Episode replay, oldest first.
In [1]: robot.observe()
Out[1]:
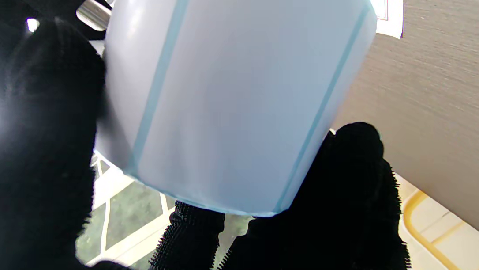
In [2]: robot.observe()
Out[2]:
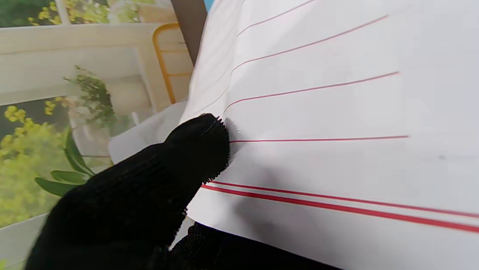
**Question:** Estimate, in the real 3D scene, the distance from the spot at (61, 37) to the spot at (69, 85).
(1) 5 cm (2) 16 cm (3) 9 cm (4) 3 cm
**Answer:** (3) 9 cm

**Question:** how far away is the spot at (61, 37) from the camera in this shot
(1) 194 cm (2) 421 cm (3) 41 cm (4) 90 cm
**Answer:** (3) 41 cm

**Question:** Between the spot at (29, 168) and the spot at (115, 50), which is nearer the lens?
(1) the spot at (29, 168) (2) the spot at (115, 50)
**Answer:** (1) the spot at (29, 168)

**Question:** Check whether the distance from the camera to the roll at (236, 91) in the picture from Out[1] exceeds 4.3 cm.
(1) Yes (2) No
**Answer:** (1) Yes

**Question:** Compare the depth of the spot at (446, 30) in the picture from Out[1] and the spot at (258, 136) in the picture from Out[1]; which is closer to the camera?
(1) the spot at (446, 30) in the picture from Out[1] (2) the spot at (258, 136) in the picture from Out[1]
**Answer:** (2) the spot at (258, 136) in the picture from Out[1]

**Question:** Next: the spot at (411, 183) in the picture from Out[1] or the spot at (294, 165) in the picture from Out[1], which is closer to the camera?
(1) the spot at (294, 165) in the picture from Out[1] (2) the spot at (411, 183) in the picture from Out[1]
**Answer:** (1) the spot at (294, 165) in the picture from Out[1]

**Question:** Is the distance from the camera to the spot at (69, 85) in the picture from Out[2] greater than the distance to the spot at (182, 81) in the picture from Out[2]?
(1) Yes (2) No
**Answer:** (2) No

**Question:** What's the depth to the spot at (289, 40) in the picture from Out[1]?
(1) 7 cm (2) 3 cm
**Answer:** (1) 7 cm

